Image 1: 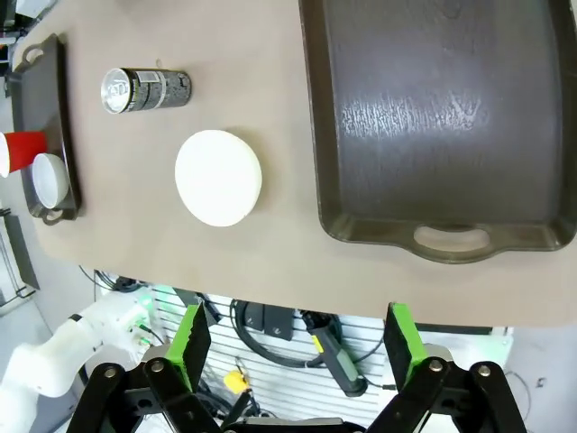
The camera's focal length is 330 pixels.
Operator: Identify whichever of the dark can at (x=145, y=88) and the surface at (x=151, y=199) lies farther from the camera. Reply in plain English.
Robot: My answer is the surface at (x=151, y=199).
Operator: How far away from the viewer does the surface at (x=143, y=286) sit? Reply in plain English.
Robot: 78.8 centimetres from the camera.
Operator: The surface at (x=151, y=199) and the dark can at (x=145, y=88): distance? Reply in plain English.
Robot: Somewhere around 21.2 centimetres.
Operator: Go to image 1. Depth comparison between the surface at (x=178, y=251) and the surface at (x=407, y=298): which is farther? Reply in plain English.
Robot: The surface at (x=178, y=251) sits farther back.
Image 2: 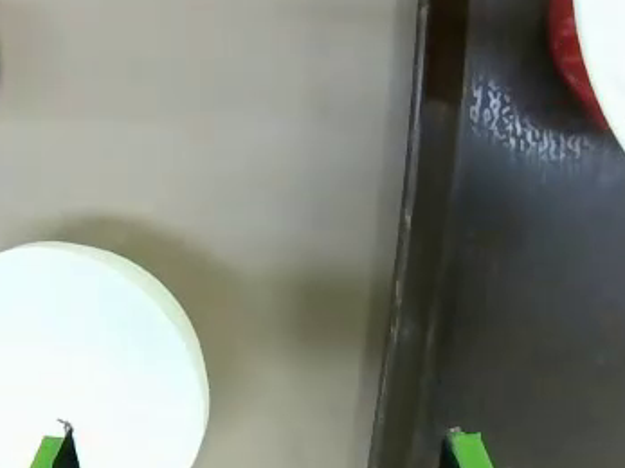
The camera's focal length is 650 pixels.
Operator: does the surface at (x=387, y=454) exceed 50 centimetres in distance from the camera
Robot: No.
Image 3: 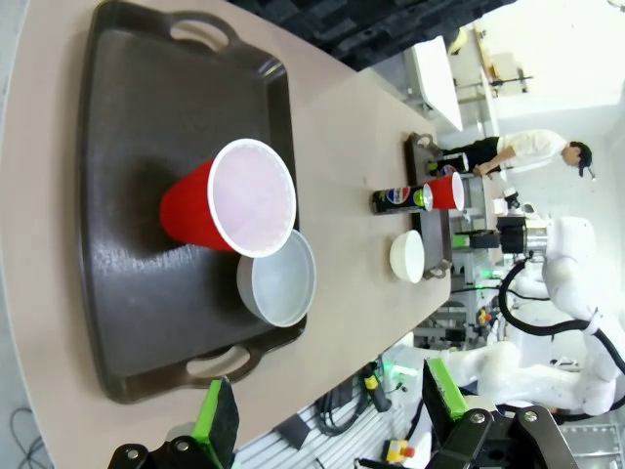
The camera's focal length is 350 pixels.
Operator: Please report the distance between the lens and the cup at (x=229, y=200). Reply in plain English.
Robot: The camera is 34.7 centimetres from the cup at (x=229, y=200).
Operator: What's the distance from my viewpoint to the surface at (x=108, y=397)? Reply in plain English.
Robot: It's 26.6 centimetres away.
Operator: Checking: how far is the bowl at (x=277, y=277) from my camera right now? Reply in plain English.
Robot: About 44.6 centimetres.
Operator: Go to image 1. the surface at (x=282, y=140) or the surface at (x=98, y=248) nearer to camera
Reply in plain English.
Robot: The surface at (x=282, y=140) sits closer.
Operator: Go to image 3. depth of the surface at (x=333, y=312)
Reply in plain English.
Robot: I'd estimate 59.0 centimetres.
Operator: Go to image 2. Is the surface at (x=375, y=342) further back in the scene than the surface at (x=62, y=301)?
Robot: Yes.
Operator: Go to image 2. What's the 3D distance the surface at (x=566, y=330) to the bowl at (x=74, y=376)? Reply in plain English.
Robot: Around 19.1 centimetres, point to point.
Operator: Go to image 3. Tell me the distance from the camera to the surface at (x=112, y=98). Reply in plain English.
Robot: The depth is 29.7 centimetres.
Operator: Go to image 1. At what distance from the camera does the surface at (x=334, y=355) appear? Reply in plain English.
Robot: Approximately 57.4 centimetres.
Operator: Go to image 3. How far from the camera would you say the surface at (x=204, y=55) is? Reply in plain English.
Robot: 38.9 centimetres.
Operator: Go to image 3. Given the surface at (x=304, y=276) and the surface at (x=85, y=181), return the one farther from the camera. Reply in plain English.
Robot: The surface at (x=304, y=276), by depth.
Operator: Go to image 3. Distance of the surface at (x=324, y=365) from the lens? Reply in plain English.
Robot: Depth: 56.1 centimetres.
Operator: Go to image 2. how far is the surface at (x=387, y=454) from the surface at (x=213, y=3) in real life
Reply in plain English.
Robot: Straight line: 18.5 centimetres.
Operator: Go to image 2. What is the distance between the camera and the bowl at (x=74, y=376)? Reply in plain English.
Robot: 23.0 centimetres or so.
